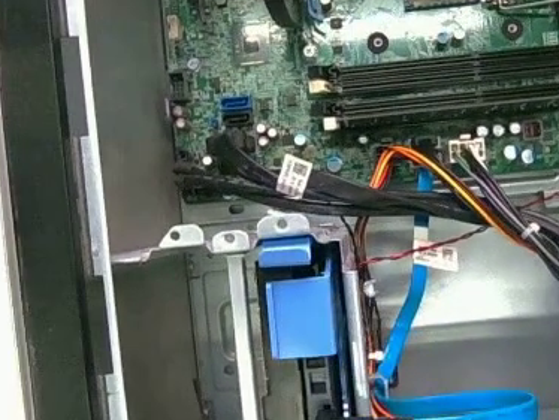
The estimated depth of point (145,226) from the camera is 29.1 centimeters.
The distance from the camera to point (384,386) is 25.9 centimeters.
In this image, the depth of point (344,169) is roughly 33.3 centimeters.
